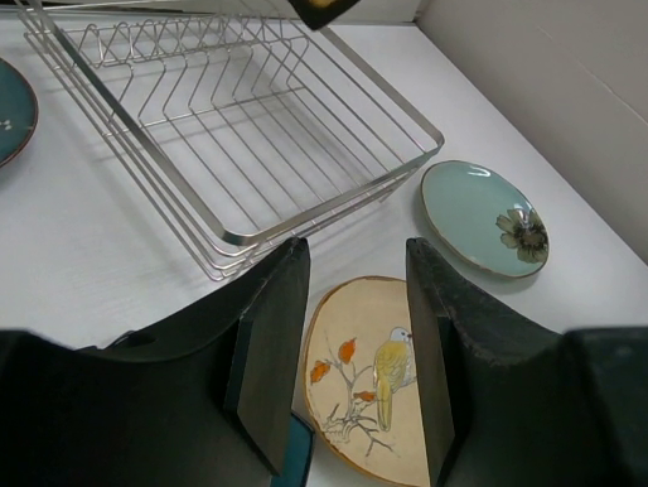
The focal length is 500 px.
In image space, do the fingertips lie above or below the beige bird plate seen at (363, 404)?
above
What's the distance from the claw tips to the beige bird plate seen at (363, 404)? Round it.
33cm
